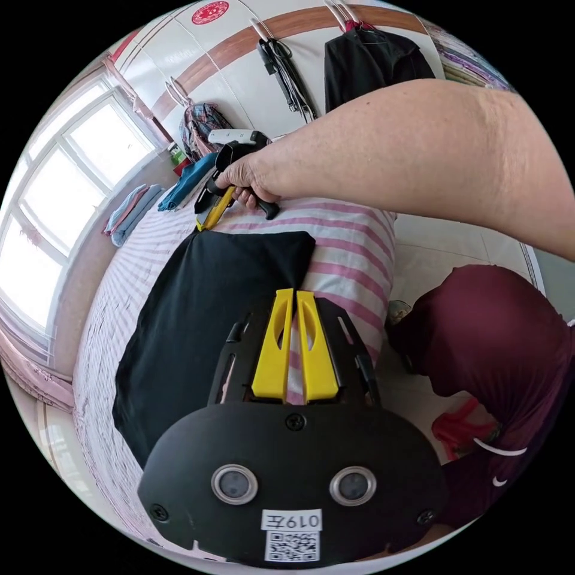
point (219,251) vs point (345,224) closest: Point (345,224).
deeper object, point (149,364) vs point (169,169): Point (169,169).
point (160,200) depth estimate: 1095 mm.
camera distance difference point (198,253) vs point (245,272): 100 mm.
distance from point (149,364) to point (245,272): 340 mm.
